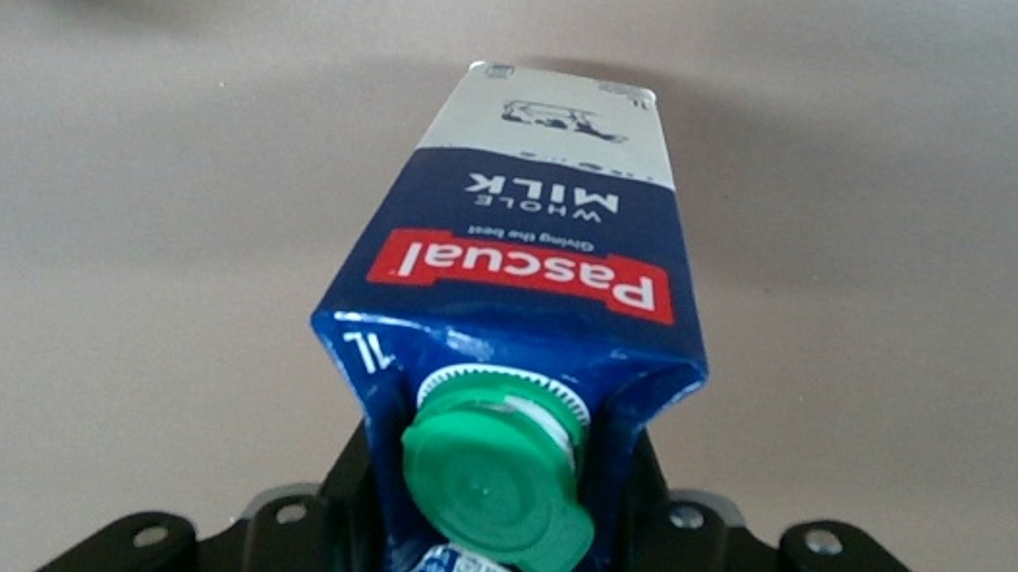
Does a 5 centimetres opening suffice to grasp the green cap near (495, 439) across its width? yes
